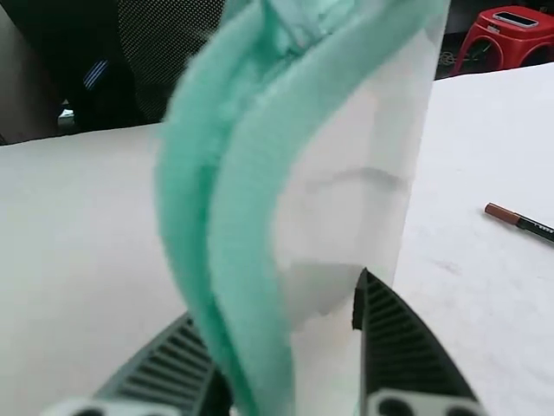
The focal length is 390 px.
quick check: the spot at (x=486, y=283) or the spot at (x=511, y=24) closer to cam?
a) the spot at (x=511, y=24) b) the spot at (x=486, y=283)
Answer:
b) the spot at (x=486, y=283)
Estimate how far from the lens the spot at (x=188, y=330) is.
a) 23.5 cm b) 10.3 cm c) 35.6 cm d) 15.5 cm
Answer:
b) 10.3 cm
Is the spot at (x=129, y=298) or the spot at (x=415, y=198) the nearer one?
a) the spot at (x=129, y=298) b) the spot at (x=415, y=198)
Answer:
a) the spot at (x=129, y=298)
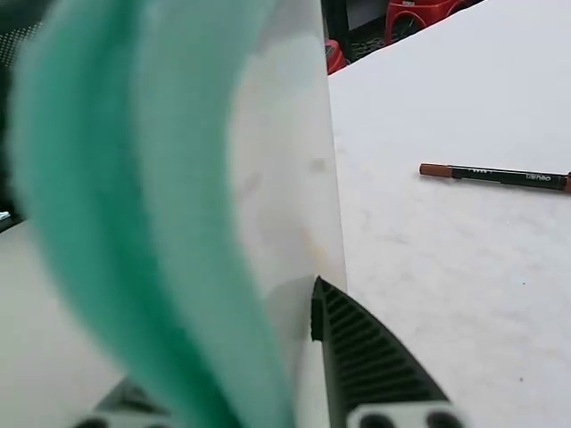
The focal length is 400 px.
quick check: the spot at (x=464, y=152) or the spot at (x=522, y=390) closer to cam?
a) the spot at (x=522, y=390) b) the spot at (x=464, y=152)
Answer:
a) the spot at (x=522, y=390)
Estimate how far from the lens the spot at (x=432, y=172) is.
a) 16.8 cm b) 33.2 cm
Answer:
b) 33.2 cm
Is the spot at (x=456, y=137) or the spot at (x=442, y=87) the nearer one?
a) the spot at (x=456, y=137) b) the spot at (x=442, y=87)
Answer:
a) the spot at (x=456, y=137)
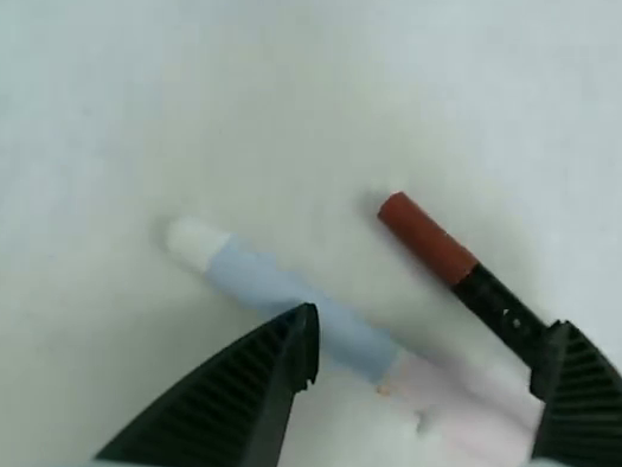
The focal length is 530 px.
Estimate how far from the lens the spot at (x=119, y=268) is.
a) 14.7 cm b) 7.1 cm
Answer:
a) 14.7 cm
